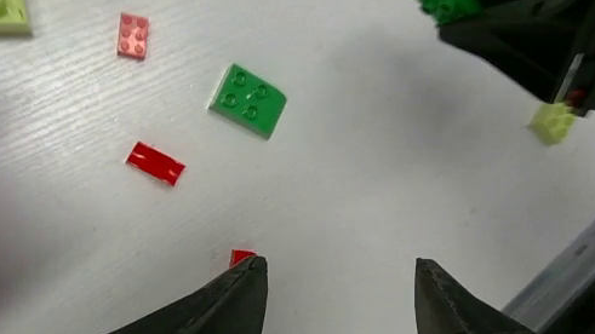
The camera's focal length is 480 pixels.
Quick sanity check: is the lime brick at 3,13 closer than 46 cm to the end effector tips? Answer in JSON. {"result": true}
Quick sanity check: is the dark green brick at 247,101 closer than 50 cm to the end effector tips? Answer in JSON. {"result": true}
